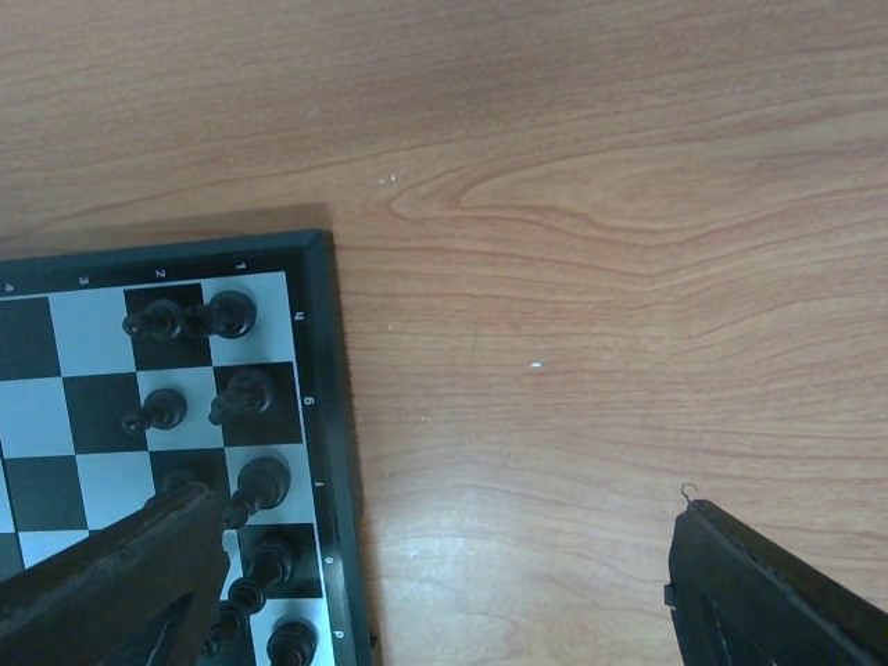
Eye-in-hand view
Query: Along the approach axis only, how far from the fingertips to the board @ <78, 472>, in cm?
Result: 9.5 centimetres or so.
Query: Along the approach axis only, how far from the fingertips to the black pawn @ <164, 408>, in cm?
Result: 9.5 centimetres or so.
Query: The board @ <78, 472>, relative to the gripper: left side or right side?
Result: Going by the photo, left.
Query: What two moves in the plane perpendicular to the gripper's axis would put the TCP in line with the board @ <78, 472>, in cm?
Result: The in-plane displacement from the gripper axis to the board @ <78, 472> amounts to 14.9 centimetres to the left and 7.2 centimetres down.
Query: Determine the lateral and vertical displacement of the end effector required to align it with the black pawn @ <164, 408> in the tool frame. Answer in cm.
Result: Move the gripper 10.7 centimetres to the left and 4.1 centimetres down.
